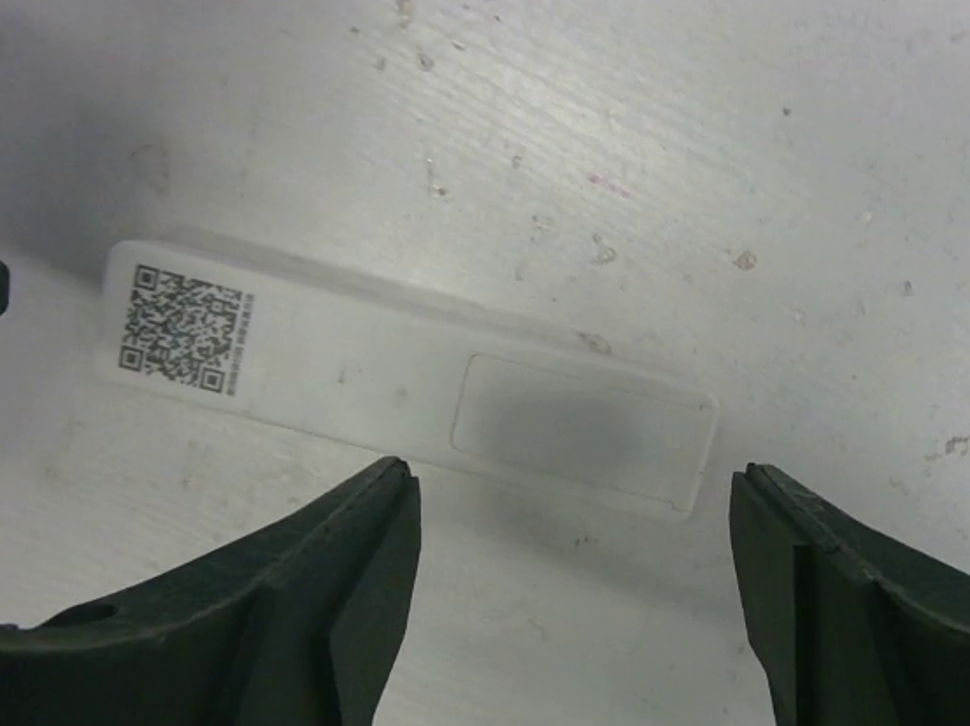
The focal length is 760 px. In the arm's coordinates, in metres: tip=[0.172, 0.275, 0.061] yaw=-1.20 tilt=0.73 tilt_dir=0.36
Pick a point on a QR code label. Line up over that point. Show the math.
QR code label: at (188, 314)
Going straight down, the gripper lands at: (574, 433)
Offset right in the image: about -0.091 m
Offset up in the image: about 0.028 m
Image right, in the arm's axes = (cos(yaw), sin(yaw)) = (cos(-1.20), sin(-1.20)) = (0.362, -0.932)
Image up, in the arm's axes = (-sin(yaw), cos(yaw)) = (0.932, 0.362)
Move = offset right * image right + offset up * image up = -0.091 * (0.362, -0.932) + 0.028 * (0.932, 0.362) = (-0.007, 0.095) m
Goal = tip + move = (0.172, 0.275) + (-0.007, 0.095) = (0.165, 0.370) m
Distance to move = sqrt((-0.007)^2 + 0.095^2) = 0.095 m
Lined up already (within 0.02 m)? 0.095 >= 0.02, so no
